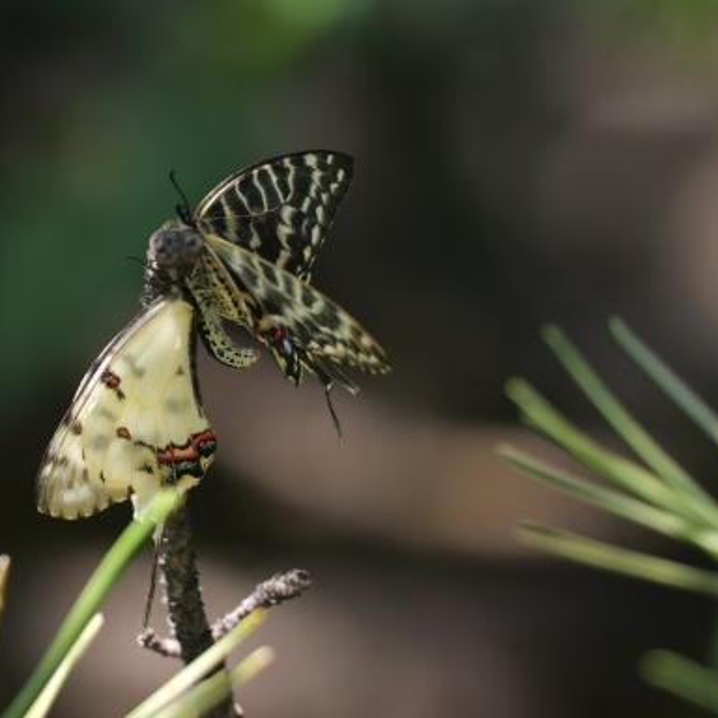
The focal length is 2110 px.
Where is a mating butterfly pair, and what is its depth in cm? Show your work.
Pixel: (191, 294)
Opposite edges: (57, 515), (352, 159)
Size in the image = √((352 - 57)² + (515 - 159)²) = 462 px
Actual size ≈ 5.7 cm
Distance = focal length · actual size / size in the image = 2110 · 5.7 / 462 = 26.0 cm
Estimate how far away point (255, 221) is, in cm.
28.6
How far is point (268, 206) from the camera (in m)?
0.286
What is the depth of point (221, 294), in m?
0.269
